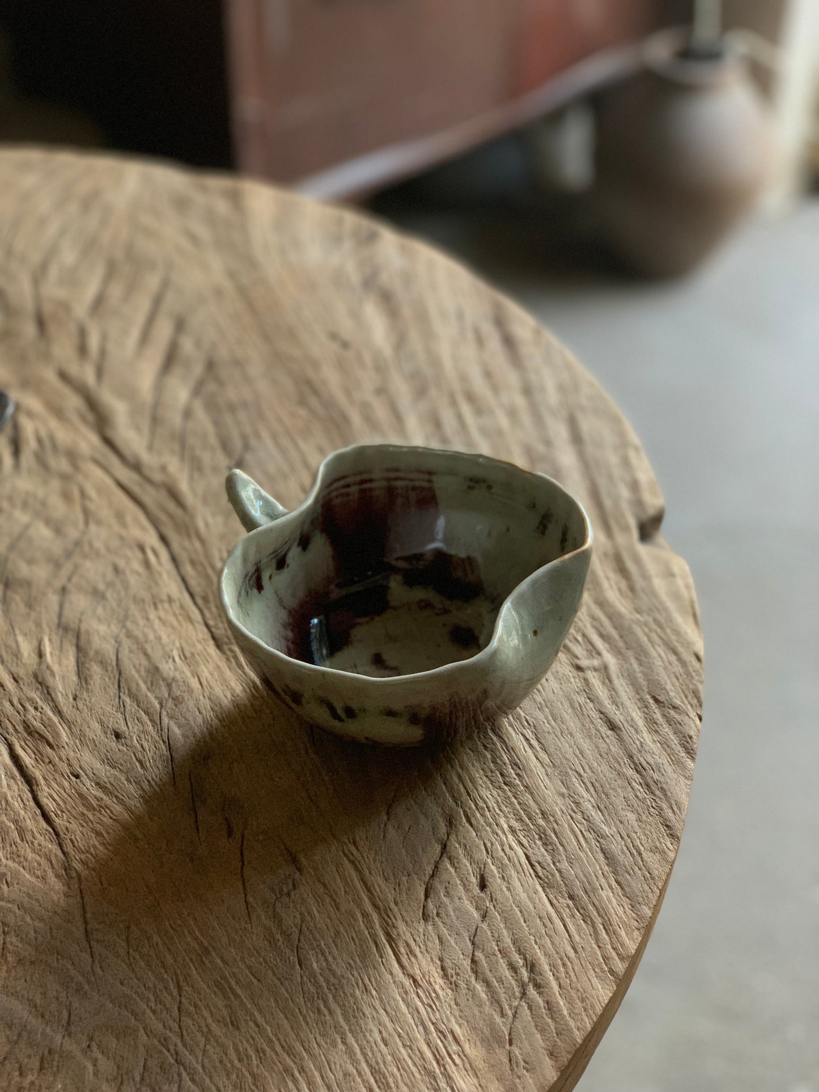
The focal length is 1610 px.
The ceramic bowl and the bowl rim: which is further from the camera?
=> the ceramic bowl
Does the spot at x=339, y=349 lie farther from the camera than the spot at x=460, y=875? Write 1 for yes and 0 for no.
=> 1
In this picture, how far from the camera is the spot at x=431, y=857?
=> about 20.9 in
